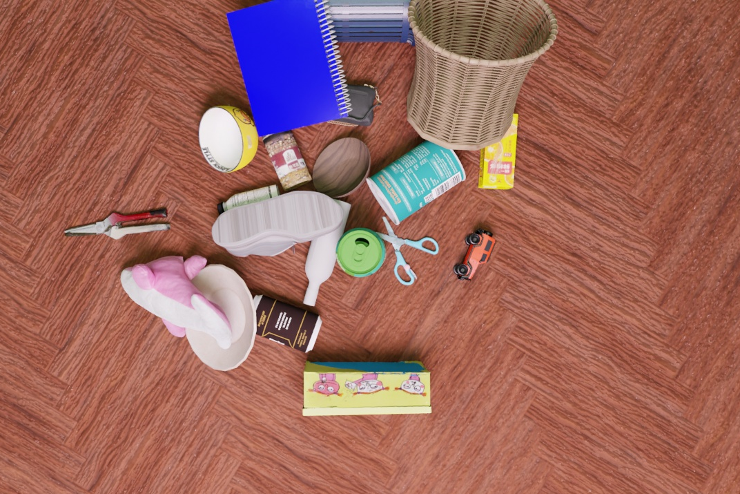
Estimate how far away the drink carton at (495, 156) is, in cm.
115.4
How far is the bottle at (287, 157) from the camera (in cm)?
115.2
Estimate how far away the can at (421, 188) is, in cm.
112.8
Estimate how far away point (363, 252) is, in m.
1.061
